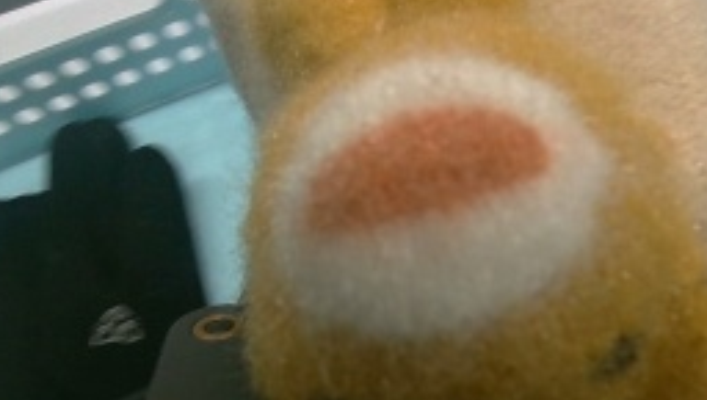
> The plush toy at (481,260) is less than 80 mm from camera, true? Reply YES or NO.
YES
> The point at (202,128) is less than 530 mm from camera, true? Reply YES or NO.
YES
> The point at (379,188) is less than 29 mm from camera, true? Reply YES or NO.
NO
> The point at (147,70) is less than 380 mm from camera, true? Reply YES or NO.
YES
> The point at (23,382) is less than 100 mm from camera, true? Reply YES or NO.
NO
